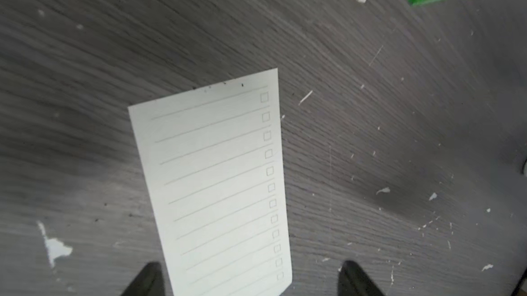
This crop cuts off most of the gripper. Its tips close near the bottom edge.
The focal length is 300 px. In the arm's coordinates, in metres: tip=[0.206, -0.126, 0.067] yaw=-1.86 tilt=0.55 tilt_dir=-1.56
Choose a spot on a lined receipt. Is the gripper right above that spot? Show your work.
Lined receipt: at (209, 131)
Where the gripper would land: (189, 194)
Offset right in the picture: about 0.012 m
Offset up in the picture: about 0.027 m
Picture right, in the arm's axes = (cos(yaw), sin(yaw)) = (cos(-1.86), sin(-1.86)) = (-0.285, -0.958)
Picture up, in the arm's axes = (-sin(yaw), cos(yaw)) = (0.958, -0.285)
Move = offset right * picture right + offset up * picture up = 0.012 * (-0.285, -0.958) + 0.027 * (0.958, -0.285) = (0.022, -0.019) m
Goal = tip + move = (0.206, -0.126) + (0.022, -0.019) = (0.228, -0.145) m
Length of the move = sqrt(0.022^2 + (-0.019)^2) = 0.029 m
Lined up (within 0.02 m)? 0.029 >= 0.02, so no
